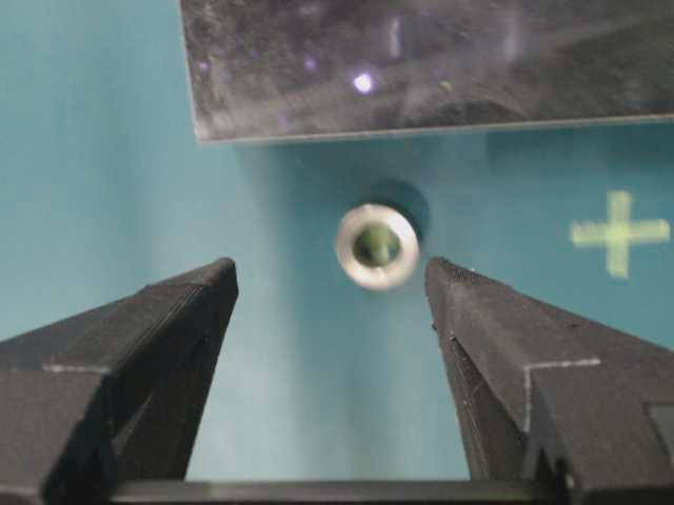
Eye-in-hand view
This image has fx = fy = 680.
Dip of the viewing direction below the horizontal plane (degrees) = 71 deg
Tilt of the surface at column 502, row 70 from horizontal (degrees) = 1 deg
